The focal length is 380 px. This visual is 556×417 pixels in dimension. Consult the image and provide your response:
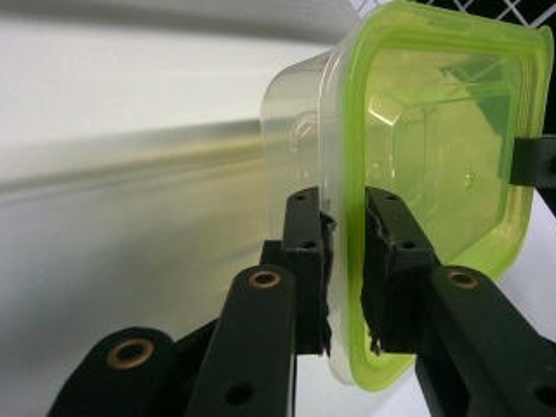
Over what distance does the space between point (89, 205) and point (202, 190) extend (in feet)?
0.170

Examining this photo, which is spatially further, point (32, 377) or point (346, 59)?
point (32, 377)

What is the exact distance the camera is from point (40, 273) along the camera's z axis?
0.470 feet

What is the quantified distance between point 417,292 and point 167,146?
13.9 cm

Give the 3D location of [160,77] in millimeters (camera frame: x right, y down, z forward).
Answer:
(-59, -66, 195)

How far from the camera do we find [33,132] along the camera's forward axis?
15.1 cm

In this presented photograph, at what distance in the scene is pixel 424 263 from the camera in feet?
0.245

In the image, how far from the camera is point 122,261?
0.160 meters

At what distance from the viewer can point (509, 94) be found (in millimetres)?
186

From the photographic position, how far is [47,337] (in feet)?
0.445

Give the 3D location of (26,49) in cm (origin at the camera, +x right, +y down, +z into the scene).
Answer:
(-10.5, -6.7, 16.5)

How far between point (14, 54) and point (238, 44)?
121 millimetres

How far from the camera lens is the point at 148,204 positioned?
0.177m

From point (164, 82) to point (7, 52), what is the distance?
6.2 centimetres

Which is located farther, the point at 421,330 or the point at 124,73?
the point at 124,73

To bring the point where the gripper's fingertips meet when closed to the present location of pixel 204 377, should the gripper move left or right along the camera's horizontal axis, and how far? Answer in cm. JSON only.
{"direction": "left", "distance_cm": 2.8}

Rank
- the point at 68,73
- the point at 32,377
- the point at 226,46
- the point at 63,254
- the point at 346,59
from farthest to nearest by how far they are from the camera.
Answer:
1. the point at 226,46
2. the point at 68,73
3. the point at 63,254
4. the point at 32,377
5. the point at 346,59

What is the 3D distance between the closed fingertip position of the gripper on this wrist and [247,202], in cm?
9.9

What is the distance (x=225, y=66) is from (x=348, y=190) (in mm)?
159

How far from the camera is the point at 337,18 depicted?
1.080 feet

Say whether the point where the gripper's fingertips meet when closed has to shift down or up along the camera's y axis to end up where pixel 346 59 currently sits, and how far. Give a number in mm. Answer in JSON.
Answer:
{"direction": "up", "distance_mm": 43}

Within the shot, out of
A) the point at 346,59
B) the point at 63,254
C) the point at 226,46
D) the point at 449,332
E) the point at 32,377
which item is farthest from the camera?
the point at 226,46

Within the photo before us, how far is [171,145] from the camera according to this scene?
0.181 m

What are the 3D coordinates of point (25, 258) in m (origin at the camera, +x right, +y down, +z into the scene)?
(-0.091, 0.018, 0.143)

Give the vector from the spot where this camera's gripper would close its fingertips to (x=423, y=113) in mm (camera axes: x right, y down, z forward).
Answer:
(50, -52, 59)

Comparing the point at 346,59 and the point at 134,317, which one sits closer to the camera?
the point at 346,59

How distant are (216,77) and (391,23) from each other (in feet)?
0.452
